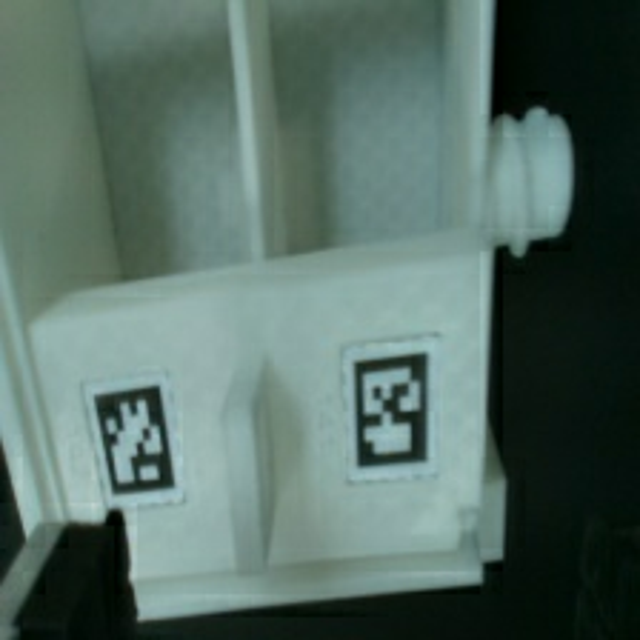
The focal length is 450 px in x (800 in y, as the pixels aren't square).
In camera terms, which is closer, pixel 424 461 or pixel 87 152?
pixel 424 461

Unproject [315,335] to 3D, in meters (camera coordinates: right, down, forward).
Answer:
(-0.002, 0.003, 0.119)

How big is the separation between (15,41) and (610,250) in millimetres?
199

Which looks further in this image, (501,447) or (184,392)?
(501,447)

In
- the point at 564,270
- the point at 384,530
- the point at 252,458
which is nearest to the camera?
the point at 252,458

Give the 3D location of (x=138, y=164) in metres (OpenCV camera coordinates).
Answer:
(-0.068, -0.031, 0.166)

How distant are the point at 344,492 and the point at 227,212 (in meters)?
0.077

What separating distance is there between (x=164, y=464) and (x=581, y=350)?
156 mm

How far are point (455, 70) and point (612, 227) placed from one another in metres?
0.077

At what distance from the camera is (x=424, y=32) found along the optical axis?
0.152 m

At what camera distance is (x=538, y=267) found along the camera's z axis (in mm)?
171

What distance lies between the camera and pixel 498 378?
0.184 metres

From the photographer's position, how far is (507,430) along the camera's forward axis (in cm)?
18.9

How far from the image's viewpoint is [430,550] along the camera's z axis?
0.133 metres

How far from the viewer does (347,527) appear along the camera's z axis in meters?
0.133

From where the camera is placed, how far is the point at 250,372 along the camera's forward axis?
4.66 inches

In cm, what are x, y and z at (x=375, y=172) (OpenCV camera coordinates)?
(1.8, -2.9, 16.2)

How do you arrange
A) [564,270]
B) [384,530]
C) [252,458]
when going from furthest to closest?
[564,270]
[384,530]
[252,458]

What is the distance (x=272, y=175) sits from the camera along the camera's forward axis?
15.2cm

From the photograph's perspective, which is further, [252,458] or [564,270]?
[564,270]

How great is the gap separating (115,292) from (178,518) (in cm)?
4.2

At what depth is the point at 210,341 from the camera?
4.76 inches
